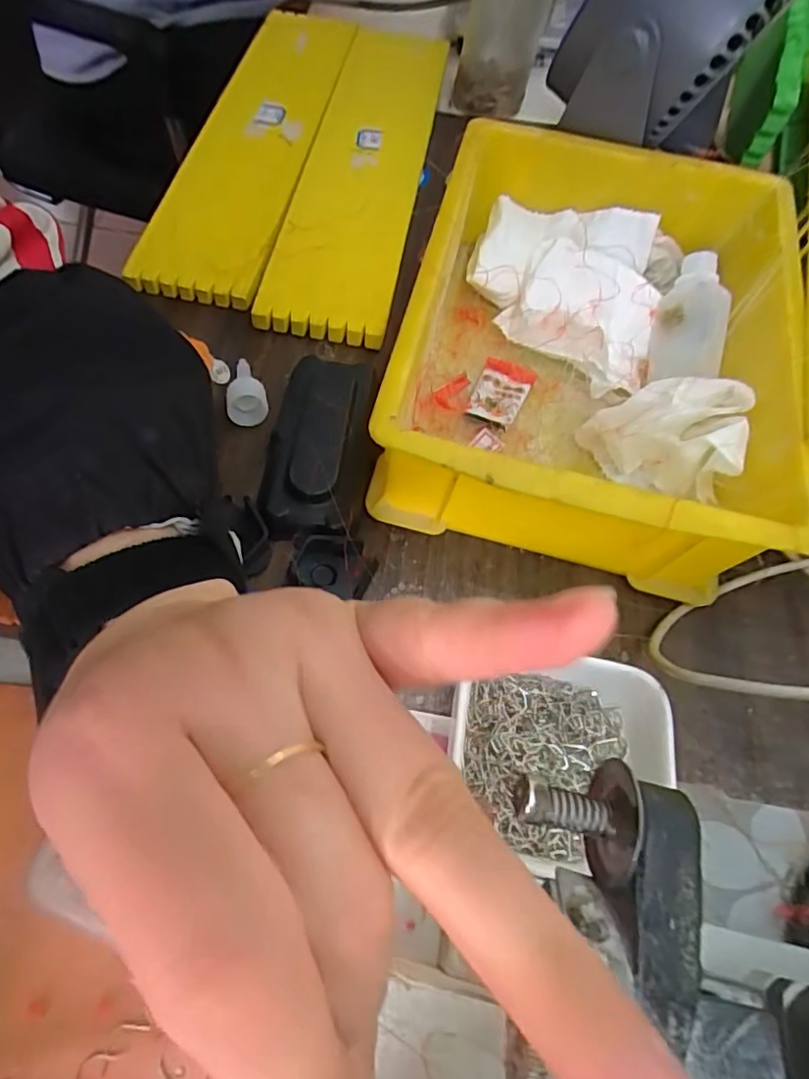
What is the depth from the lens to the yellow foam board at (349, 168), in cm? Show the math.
Opposite edges: (384, 31), (313, 338)
Physical size across the view: about 22.9 cm
Apparent size = sqrt((384 - 313)^2 + (338 - 31)^2) = 315 px
Focal length: about 580 px
Distance = focal length * physical size / apparent size = 580 * 22.9 / 315 = 42.2 cm
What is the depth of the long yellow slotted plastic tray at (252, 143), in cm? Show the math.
Opposite edges: (292, 15), (182, 299)
Physical size across the view: about 22.6 cm
Apparent size = sqrt((292 - 182)^2 + (299 - 15)^2) = 305 px
Distance = focal length * physical size / apparent size = 580 * 22.6 / 305 = 43.0 cm
